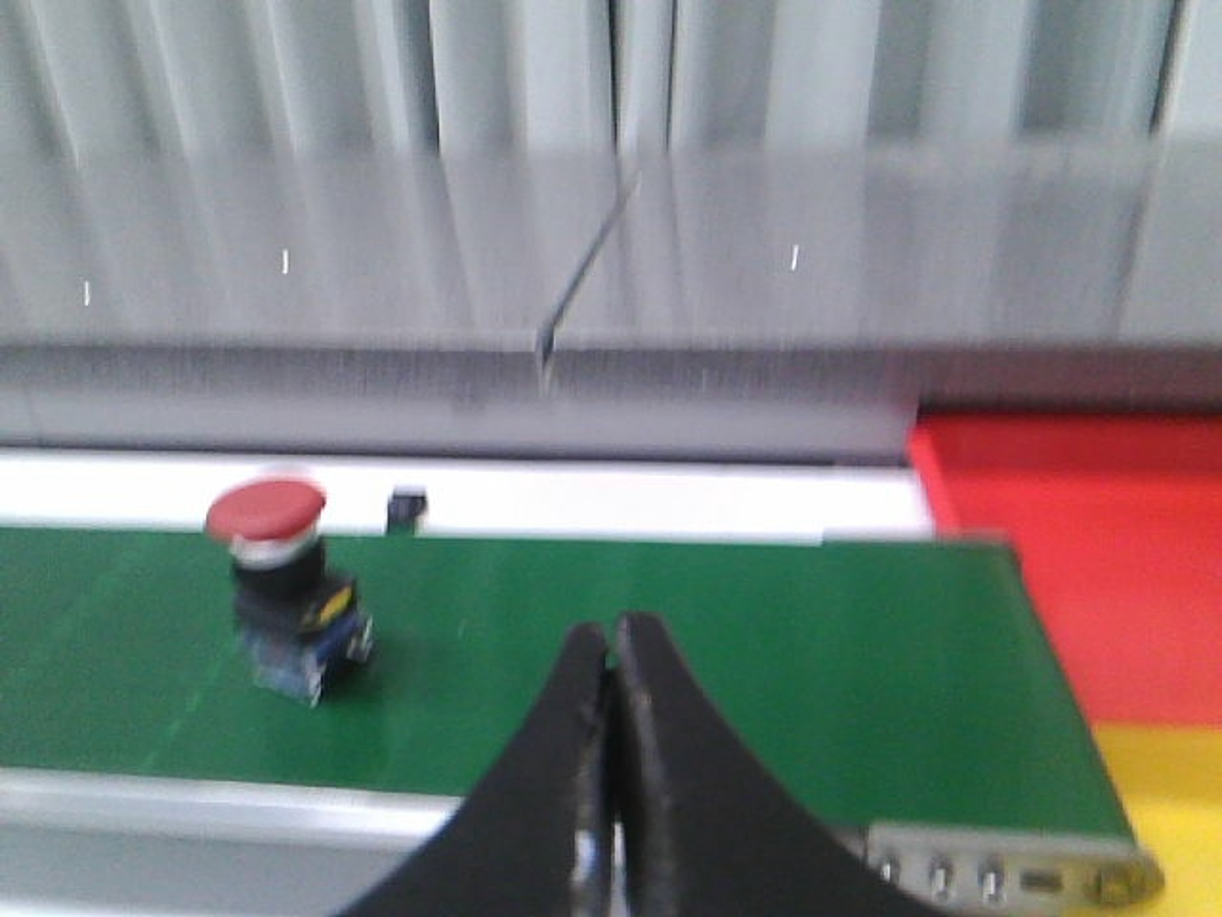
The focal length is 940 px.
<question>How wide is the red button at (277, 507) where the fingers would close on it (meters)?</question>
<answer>Around 0.035 m across.</answer>
